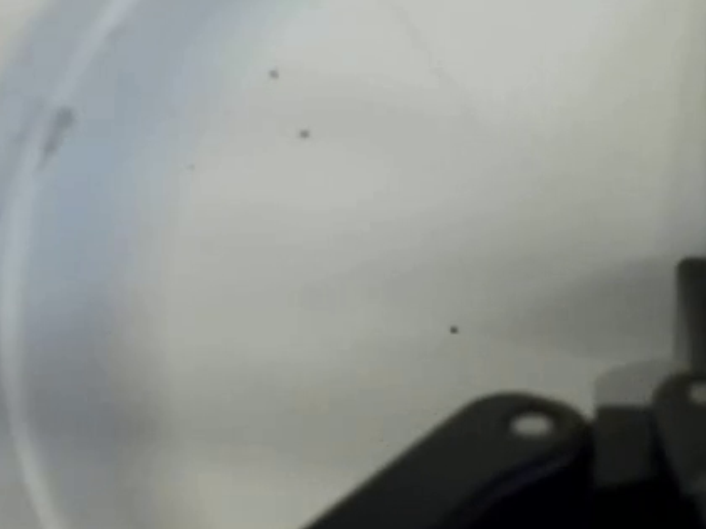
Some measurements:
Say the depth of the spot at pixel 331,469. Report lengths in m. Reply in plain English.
Measured from the camera, the spot at pixel 331,469 is 0.194 m away.
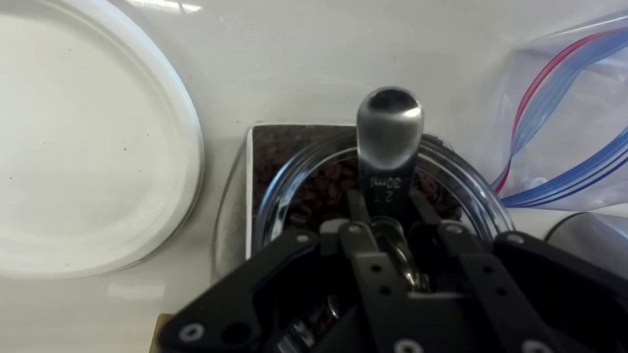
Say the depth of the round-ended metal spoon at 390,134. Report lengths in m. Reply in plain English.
Measured from the camera, the round-ended metal spoon at 390,134 is 0.156 m away.
